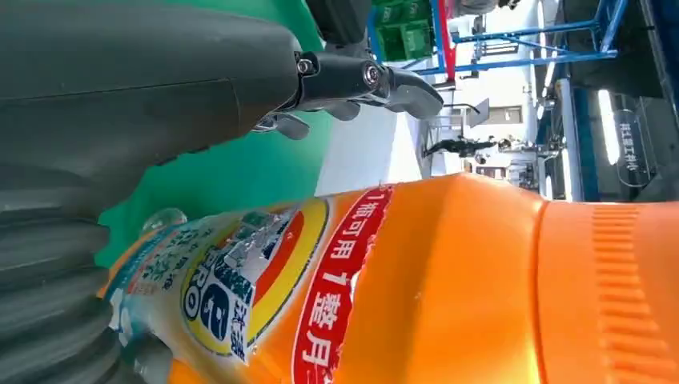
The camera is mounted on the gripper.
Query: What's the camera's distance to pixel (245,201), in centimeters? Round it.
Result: 54 cm
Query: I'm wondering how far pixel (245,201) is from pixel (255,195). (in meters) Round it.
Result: 0.03 m
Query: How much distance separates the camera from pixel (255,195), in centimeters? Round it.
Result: 57 cm
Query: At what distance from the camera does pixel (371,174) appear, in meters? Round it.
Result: 1.47 m
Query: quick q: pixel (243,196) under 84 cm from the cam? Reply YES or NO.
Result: YES
